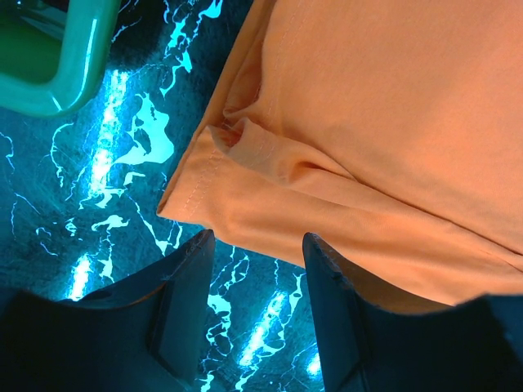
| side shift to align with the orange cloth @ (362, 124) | Right: 0.061 m. |
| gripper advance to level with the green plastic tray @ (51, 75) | 0.018 m. |
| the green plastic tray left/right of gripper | Left. |
